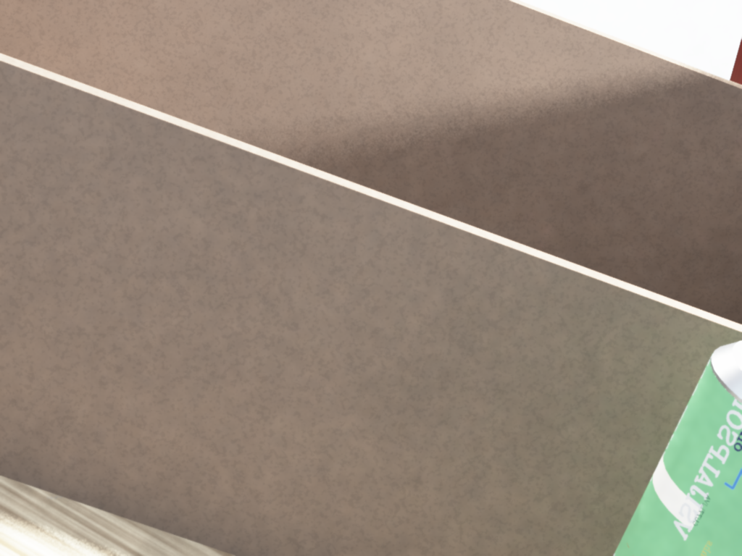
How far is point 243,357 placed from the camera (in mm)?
727

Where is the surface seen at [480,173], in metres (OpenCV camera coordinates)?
(0.042, -0.040, 0.977)

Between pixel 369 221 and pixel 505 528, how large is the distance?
0.105 m

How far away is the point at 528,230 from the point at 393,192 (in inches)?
2.14

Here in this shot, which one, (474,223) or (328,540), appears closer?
(328,540)

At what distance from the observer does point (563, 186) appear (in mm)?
979

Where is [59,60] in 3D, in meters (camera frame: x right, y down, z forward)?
(-0.117, -0.082, 0.959)

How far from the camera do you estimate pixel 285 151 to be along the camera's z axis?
0.973 meters

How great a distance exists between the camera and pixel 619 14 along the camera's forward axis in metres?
3.802

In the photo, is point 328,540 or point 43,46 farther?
point 43,46

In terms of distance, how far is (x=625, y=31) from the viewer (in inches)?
150.54

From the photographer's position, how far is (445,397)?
0.732 m

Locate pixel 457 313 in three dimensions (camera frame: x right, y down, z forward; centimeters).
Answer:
(2.4, 1.0, 72.2)

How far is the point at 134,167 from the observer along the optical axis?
704mm

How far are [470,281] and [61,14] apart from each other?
291 millimetres

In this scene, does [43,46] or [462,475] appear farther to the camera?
[43,46]

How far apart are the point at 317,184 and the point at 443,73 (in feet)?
0.864

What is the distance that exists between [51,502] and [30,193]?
94mm

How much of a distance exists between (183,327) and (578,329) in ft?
0.366

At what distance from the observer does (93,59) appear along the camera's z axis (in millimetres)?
959

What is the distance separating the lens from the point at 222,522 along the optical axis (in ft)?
2.452
